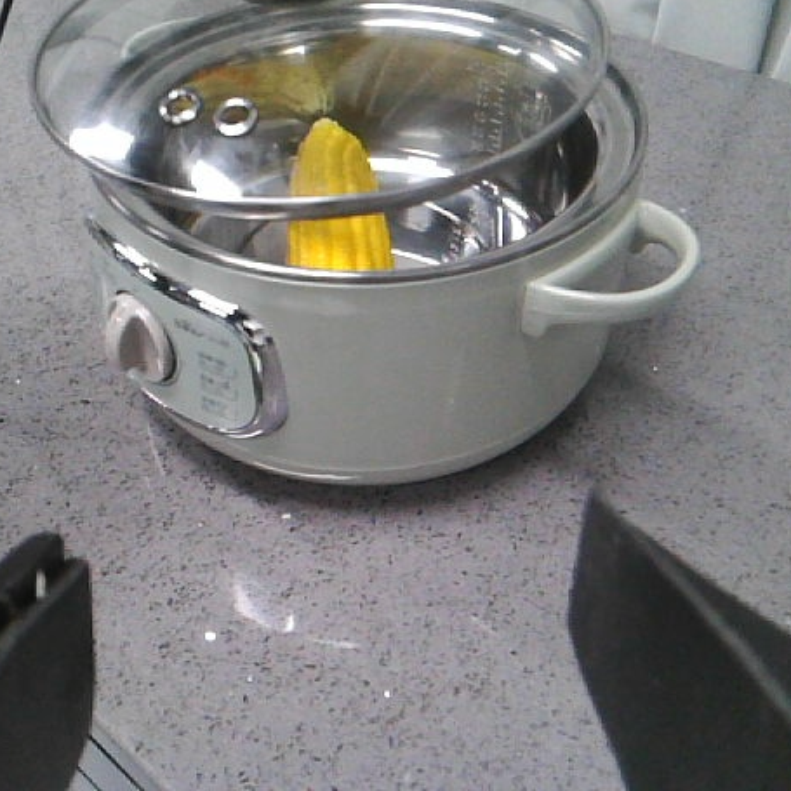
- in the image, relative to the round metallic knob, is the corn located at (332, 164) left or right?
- right
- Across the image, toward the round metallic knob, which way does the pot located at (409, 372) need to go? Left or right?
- left
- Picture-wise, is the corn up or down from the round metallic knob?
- up
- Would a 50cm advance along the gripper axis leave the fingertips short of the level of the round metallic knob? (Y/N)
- N
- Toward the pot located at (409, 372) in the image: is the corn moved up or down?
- down
